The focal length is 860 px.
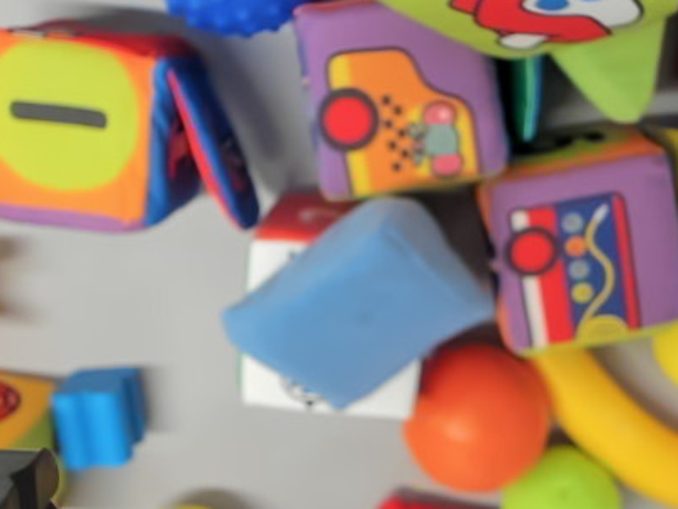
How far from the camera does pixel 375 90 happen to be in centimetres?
34.1

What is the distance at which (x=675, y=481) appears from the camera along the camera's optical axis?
16.78 inches

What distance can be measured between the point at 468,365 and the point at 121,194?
176 millimetres

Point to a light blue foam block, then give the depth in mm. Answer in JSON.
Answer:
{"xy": [356, 299], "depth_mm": 302}

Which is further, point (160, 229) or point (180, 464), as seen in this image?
point (180, 464)

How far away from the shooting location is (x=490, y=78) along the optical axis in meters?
0.34

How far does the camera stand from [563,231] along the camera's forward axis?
0.35m

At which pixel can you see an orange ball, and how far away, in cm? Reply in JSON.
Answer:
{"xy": [480, 418], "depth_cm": 39.4}

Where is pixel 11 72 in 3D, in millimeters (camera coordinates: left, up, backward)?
(133, 75, -365)

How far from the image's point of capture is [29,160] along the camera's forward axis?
1.223ft

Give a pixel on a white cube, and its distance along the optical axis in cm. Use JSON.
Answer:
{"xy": [300, 223], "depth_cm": 38.4}

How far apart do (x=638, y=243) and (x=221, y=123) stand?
20.0cm

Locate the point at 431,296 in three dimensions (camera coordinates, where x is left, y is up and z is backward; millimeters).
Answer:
(-35, -16, -324)

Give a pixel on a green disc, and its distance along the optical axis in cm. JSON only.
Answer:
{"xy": [68, 121], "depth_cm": 36.6}

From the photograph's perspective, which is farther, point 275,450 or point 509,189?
point 275,450

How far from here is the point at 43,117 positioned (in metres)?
0.37

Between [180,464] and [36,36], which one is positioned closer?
[36,36]

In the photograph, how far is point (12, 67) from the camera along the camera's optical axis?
365 millimetres

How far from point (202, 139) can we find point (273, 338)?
0.10 m

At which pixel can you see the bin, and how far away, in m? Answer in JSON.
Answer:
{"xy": [111, 307], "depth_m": 0.469}

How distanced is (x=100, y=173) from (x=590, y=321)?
0.22 meters

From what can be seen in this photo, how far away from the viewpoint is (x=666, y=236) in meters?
0.35

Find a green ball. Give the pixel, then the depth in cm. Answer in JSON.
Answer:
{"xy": [561, 508], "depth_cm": 41.6}
